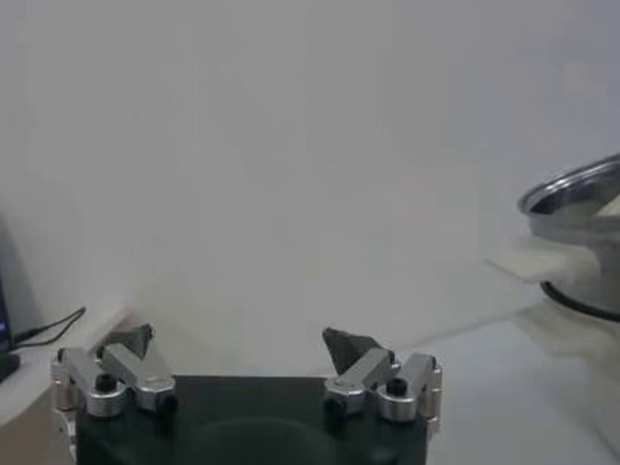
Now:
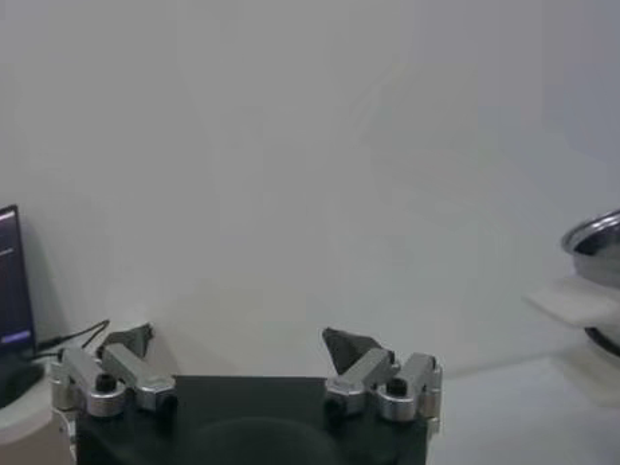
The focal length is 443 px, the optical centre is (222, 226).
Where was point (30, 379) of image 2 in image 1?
[5, 371]
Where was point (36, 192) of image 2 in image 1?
[3, 183]
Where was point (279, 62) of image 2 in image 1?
[244, 40]
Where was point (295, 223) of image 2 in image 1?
[267, 202]
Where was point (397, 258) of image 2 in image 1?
[367, 231]
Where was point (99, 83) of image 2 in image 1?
[62, 68]
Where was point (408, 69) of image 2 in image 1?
[371, 43]
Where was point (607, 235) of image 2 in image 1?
[560, 197]
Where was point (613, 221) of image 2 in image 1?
[566, 182]
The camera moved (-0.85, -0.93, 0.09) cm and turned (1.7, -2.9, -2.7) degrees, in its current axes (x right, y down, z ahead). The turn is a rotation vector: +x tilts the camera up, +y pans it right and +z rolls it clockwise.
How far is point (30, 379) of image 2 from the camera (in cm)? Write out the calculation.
Same point in image 1: (5, 371)
Lens distortion: small
With the camera's turn undone = (5, 371) rotated by (-1.7, 2.9, 2.7) degrees = (23, 372)
Parallax in x = 23 - 30 = -7 px, too small to triangulate
Depth ≈ 52.6 cm
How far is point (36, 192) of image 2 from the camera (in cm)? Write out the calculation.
Same point in image 1: (3, 183)
Lens distortion: small
With the camera's turn undone = (3, 183) rotated by (-1.7, 2.9, 2.7) degrees = (33, 188)
Parallax in y = 188 - 192 = -4 px, too small to triangulate
Depth ≈ 79.0 cm
